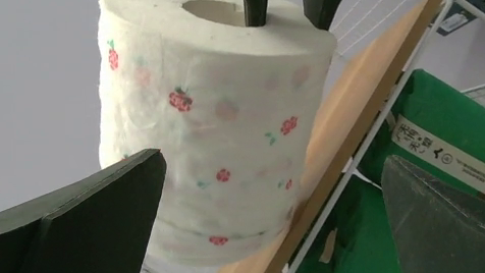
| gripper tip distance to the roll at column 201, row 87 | 4 cm. |
